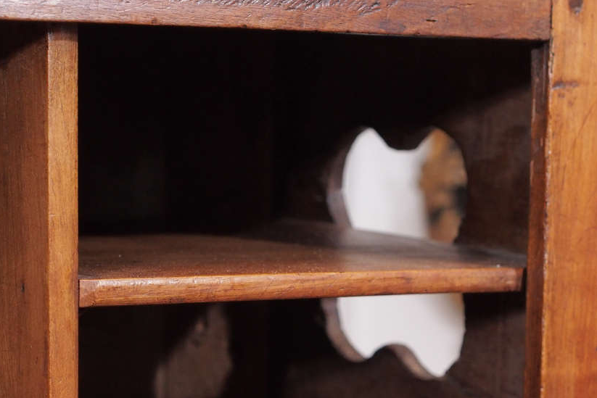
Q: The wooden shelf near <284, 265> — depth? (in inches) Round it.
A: 36 inches
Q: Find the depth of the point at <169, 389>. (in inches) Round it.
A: 47 inches
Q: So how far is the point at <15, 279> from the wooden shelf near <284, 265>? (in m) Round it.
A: 0.14 meters
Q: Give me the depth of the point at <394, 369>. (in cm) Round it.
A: 106 centimeters
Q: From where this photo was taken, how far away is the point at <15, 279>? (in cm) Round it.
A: 84 centimeters
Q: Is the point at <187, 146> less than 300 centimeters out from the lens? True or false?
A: true
